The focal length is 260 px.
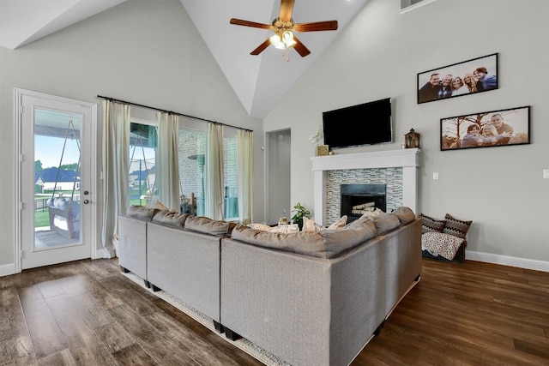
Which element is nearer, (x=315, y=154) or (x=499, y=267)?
(x=499, y=267)

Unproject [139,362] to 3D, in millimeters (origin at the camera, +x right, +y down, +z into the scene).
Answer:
(-835, 1108, 1581)

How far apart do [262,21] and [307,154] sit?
273cm

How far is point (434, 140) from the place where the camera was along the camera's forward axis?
4.18 m

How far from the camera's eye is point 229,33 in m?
4.94

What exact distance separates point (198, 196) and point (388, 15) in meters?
5.03

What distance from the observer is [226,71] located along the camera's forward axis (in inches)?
223

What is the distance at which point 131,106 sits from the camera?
4.27 metres

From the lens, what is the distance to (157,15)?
180 inches

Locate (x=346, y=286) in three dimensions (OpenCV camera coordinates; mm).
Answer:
(406, 582, 1434)

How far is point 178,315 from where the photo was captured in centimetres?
216

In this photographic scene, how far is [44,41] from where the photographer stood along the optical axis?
133 inches

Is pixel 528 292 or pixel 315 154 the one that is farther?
pixel 315 154

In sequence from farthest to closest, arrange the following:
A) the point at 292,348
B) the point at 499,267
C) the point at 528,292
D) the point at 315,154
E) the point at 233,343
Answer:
the point at 315,154
the point at 499,267
the point at 528,292
the point at 233,343
the point at 292,348

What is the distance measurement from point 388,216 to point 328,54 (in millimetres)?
4420

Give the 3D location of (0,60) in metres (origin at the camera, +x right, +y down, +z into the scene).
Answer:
(-3.31, -1.48, 3.09)

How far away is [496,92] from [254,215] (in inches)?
202

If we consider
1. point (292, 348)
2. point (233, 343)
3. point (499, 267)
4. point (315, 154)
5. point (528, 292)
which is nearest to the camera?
point (292, 348)

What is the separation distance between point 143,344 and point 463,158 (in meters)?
4.61

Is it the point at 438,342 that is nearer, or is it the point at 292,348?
the point at 292,348

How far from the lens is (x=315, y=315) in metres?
1.34

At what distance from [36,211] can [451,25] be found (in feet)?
21.6

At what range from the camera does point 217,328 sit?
192cm
